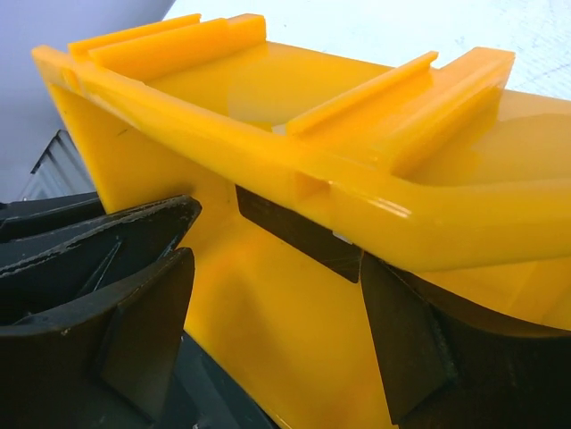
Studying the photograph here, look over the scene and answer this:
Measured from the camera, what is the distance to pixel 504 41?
303mm

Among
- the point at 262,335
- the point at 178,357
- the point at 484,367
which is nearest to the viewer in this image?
the point at 484,367

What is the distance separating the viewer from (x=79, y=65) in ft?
0.339

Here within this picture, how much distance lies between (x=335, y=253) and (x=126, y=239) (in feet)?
0.323

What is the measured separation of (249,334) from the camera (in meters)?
0.183

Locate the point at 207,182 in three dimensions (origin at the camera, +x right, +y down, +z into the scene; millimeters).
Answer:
(-41, -16, 188)

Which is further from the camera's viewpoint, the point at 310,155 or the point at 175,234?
the point at 175,234

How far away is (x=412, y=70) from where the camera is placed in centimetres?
10.5

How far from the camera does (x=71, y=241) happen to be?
141 mm

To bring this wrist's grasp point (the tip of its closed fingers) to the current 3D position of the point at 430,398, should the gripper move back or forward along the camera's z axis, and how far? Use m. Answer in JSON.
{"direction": "back", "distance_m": 0.067}

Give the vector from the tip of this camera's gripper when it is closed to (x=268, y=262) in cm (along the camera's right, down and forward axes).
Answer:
(-0.5, 0.9, 5.1)

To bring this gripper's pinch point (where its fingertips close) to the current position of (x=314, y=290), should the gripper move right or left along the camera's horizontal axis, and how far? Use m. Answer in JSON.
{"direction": "right", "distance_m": 0.019}

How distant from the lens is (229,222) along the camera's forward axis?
8.34 inches

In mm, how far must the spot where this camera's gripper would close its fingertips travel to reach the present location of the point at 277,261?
51

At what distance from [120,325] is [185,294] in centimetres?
5.4

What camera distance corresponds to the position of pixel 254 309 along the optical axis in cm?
18.8

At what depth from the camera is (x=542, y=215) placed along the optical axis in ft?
0.187

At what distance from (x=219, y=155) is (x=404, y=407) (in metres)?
0.086

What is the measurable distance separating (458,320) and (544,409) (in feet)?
0.079

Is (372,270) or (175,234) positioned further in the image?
(175,234)

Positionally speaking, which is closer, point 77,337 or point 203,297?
point 77,337

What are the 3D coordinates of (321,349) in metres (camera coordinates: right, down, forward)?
(0.019, 0.068, 0.177)

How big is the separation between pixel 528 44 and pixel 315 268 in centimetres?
27.7

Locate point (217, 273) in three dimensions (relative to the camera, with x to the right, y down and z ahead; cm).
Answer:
(-3.8, 3.4, 20.0)

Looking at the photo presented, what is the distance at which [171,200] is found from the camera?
162 mm

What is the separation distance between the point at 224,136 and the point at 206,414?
0.392 metres

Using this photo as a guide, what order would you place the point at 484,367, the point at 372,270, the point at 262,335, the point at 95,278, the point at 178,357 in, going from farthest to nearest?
1. the point at 178,357
2. the point at 262,335
3. the point at 95,278
4. the point at 372,270
5. the point at 484,367
